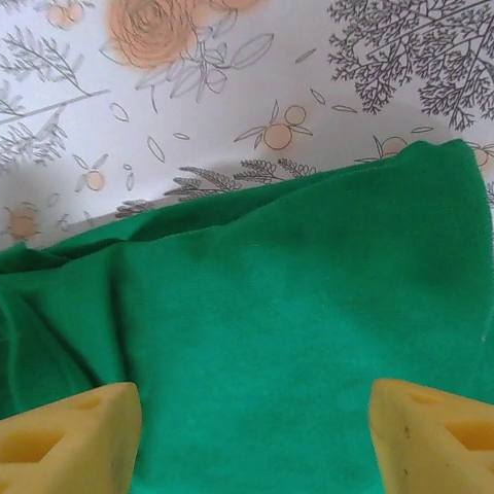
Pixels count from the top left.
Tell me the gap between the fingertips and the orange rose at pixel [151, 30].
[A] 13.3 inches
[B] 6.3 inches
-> [B]
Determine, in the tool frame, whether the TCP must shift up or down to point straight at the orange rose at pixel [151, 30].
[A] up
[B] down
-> [A]
